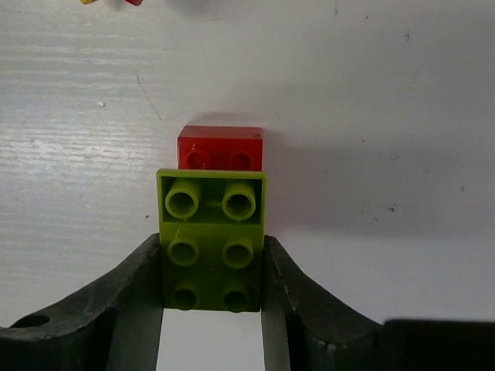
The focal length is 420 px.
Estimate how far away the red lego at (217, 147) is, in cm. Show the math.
Actual size ≈ 3.1 cm
Edge pixels: (177, 147), (262, 149)
Apparent size = √((262 − 177)² + (149 − 147)²) = 85 px
Depth = focal length × actual size / apparent size = 420 × 3.1 / 85 = 15.3 cm
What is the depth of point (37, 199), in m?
0.184
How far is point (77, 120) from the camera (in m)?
0.169
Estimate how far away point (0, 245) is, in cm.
19.4
